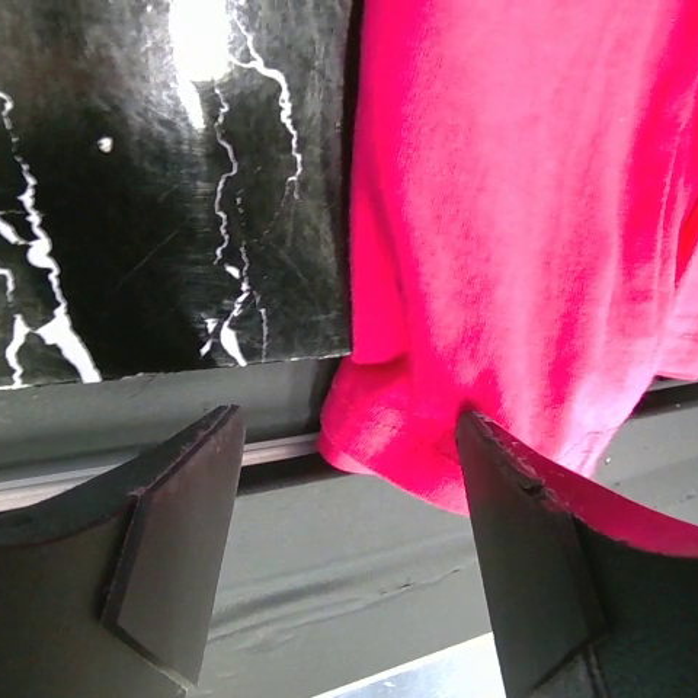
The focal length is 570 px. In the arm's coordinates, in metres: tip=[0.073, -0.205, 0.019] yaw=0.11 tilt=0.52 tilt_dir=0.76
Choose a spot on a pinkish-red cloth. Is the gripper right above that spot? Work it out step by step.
Pinkish-red cloth: pixel (585, 178)
Where the gripper would land: (330, 399)
Error right in the picture ~ 0.059 m
Error up in the picture ~ 0.061 m
Picture right, in the arm's axes = (cos(yaw), sin(yaw)) = (cos(0.11), sin(0.11)) = (0.994, 0.110)
Picture up, in the arm's axes = (-sin(yaw), cos(yaw)) = (-0.110, 0.994)
Move = error right * picture right + error up * picture up = 0.059 * (0.994, 0.110) + 0.061 * (-0.110, 0.994) = (0.052, 0.067) m
Goal = tip + move = (0.073, -0.205) + (0.052, 0.067) = (0.125, -0.138) m
Length of the move = sqrt(0.052**2 + 0.067**2) = 0.085 m
Lined up (within 0.02 m)? 0.085 >= 0.02, so no
